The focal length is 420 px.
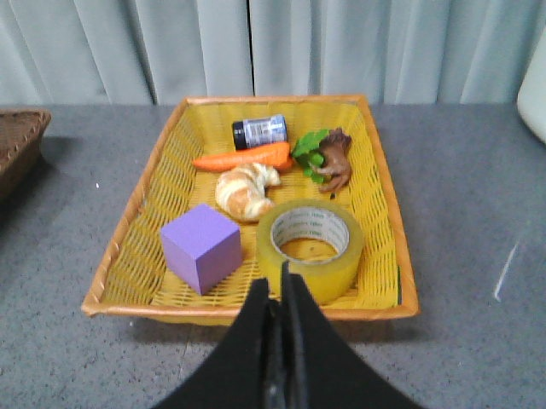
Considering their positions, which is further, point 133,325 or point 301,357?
point 133,325

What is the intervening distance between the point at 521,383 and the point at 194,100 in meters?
0.53

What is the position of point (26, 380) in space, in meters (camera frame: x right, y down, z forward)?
(-0.222, 0.169, 0.385)

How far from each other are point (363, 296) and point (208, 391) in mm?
378

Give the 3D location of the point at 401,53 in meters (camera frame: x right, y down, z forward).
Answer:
(0.224, -0.242, 0.724)

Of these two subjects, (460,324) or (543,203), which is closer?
(460,324)

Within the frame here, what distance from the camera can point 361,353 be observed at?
39.3cm

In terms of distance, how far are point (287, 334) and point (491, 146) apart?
2.179 ft

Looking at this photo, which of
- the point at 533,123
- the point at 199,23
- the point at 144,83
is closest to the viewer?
the point at 533,123

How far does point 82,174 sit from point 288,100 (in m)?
0.33

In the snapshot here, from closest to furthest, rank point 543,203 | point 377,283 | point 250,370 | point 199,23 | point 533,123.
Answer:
point 250,370 < point 377,283 < point 543,203 < point 533,123 < point 199,23

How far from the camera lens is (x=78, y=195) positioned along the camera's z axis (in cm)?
59.5

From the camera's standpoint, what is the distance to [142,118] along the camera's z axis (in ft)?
2.51

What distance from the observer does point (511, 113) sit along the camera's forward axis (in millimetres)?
732

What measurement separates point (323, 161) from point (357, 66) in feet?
0.86

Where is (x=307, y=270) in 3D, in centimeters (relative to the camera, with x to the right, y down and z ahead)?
(3.5, 7.2, 39.8)

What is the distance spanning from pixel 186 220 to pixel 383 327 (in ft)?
0.74

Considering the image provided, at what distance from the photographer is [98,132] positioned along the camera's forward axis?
73.2cm

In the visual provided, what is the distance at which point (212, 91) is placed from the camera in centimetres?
79.1

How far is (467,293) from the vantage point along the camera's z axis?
0.44m

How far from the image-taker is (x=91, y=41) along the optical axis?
0.73 m

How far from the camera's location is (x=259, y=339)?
8.0 centimetres
